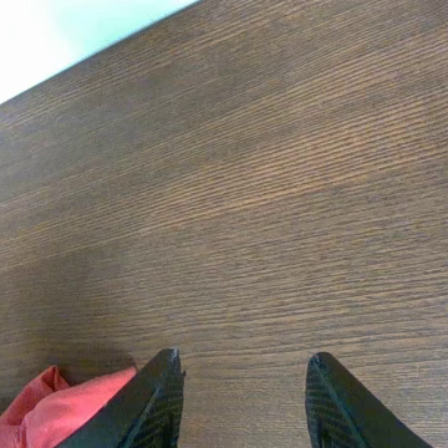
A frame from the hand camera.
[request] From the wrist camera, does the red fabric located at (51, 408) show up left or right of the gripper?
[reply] Left.
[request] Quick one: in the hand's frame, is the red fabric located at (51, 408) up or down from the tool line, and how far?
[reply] Down by 165 millimetres.
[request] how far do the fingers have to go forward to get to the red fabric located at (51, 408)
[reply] 130 millimetres.
